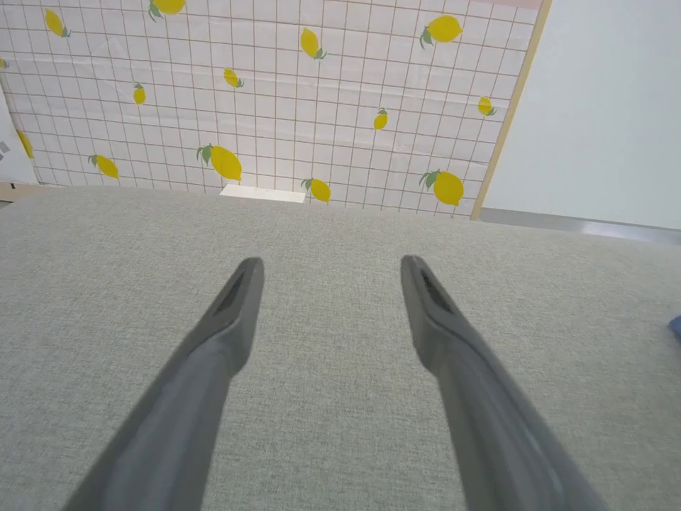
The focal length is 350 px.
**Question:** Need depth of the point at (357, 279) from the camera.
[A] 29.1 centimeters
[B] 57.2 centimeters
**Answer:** A

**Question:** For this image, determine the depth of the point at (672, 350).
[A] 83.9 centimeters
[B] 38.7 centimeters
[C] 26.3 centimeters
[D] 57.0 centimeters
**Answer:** C

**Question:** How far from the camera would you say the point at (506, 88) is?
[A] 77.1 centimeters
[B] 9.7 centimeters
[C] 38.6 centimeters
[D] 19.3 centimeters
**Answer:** A

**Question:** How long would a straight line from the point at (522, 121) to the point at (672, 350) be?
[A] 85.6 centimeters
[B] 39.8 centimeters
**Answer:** A

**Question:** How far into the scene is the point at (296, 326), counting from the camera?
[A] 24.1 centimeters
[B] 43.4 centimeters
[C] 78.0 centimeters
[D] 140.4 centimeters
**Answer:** A

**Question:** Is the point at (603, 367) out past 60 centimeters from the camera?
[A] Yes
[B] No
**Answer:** B

